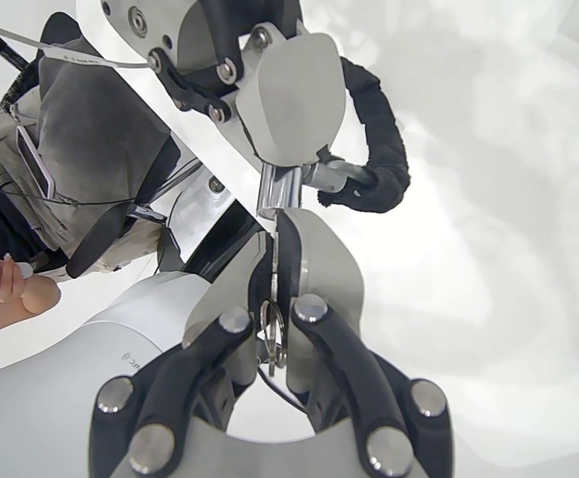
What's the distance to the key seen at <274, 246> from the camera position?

12 cm

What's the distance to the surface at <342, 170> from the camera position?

14 cm

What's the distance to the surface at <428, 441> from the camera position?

6 cm

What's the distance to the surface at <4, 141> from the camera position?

65 cm

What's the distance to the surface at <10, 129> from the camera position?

64 cm

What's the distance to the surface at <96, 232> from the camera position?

65 cm

